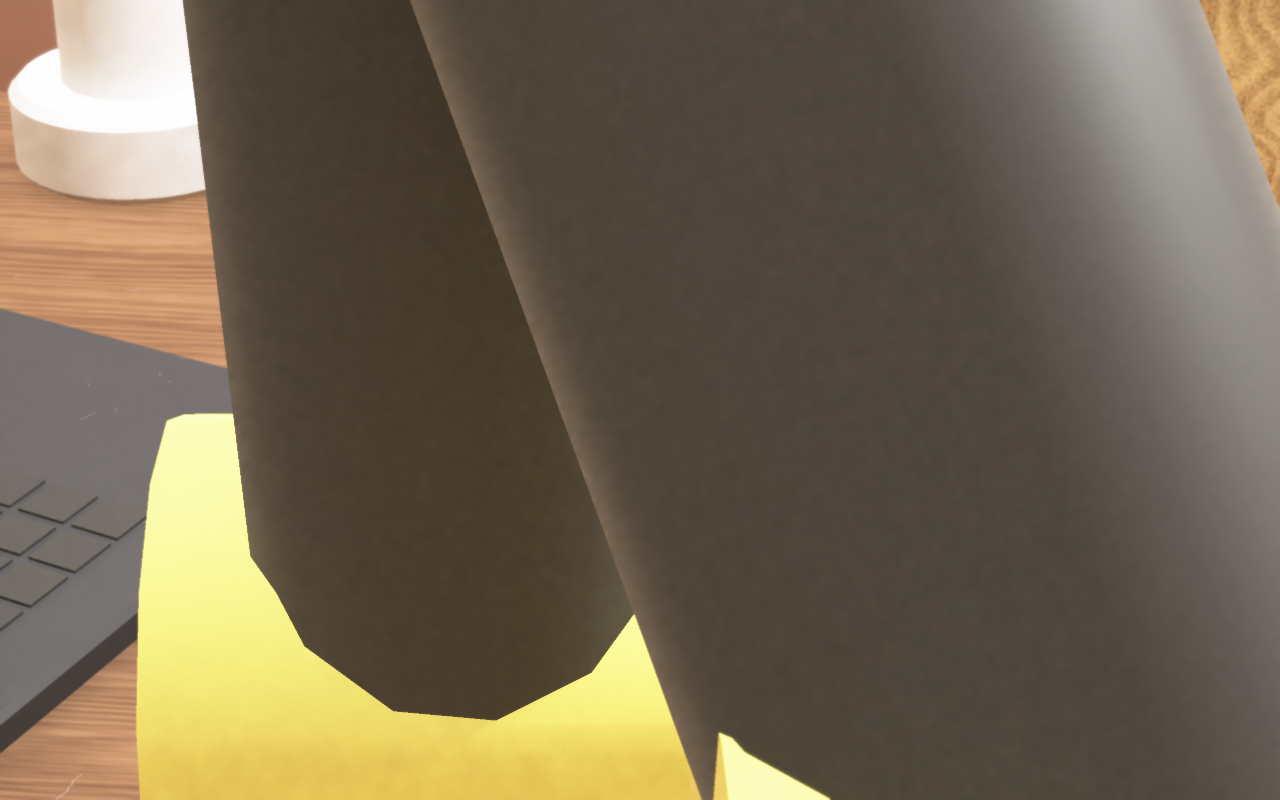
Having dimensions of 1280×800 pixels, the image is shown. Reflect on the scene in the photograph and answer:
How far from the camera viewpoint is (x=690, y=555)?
0.229 m

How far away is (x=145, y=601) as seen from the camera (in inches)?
15.78

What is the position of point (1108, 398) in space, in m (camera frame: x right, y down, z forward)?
(0.042, 0.000, 0.215)

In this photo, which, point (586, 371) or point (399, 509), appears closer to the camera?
point (586, 371)

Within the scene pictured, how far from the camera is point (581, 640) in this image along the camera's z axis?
39.5 centimetres

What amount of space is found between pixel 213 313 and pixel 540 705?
1.468 feet

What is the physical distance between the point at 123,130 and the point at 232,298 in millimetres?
541

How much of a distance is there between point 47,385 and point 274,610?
1.219 feet

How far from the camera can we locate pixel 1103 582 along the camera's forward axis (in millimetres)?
213

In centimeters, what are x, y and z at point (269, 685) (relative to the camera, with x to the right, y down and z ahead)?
(-6.2, 4.8, 39.9)

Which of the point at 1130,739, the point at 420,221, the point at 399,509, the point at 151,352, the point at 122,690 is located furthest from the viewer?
the point at 151,352

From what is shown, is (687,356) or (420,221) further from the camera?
(420,221)

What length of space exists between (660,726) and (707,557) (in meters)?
0.178

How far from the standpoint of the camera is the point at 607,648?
15.84 inches

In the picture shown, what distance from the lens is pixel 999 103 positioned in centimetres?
21.7

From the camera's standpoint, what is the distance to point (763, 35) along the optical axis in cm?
21.7

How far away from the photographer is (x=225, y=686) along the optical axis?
0.399 m

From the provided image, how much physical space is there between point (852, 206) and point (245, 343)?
17.0cm

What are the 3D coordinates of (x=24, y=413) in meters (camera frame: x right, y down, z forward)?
(-0.189, 0.004, 0.733)

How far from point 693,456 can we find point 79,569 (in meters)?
0.461

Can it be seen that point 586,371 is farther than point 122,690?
No

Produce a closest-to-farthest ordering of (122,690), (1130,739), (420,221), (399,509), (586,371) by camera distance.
1. (1130,739)
2. (586,371)
3. (420,221)
4. (399,509)
5. (122,690)

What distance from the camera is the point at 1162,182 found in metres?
0.222
